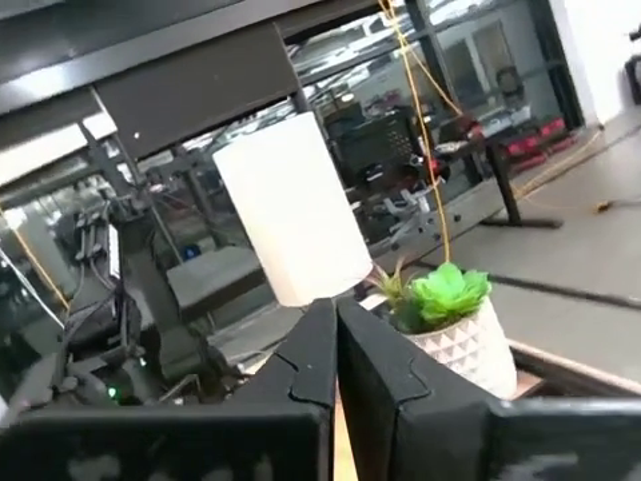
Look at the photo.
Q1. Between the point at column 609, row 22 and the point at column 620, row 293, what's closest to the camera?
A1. the point at column 620, row 293

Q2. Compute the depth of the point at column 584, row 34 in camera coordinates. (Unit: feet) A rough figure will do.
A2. around 16 ft

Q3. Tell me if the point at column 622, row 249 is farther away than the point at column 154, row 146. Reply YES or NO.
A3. NO

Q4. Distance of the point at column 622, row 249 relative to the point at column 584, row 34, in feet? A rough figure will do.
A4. around 11 ft

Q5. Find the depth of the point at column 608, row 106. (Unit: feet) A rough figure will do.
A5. around 17 ft

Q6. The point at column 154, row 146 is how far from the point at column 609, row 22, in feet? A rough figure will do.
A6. around 16 ft

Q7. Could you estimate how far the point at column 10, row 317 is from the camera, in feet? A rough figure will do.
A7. around 11 ft

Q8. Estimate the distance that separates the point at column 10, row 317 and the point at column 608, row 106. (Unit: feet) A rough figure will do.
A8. around 21 ft

